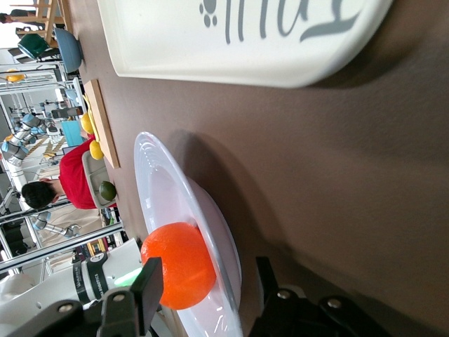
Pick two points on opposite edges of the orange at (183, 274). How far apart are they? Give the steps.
Actual size: about 6.6 cm
Edge pixels: (161, 226), (197, 303)
Apparent size = sqrt((197 - 161)^2 + (303 - 226)^2) = 85 px
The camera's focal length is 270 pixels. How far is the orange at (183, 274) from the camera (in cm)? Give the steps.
Depth = focal length * actual size / apparent size = 270 * 6.6 / 85 = 21.0 cm
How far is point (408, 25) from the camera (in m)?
0.070
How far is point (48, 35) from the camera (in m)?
0.940
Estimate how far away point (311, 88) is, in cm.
10.3
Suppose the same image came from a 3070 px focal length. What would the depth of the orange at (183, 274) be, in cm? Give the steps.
Depth = focal length * actual size / apparent size = 3070 * 6.6 / 85 = 238.4 cm
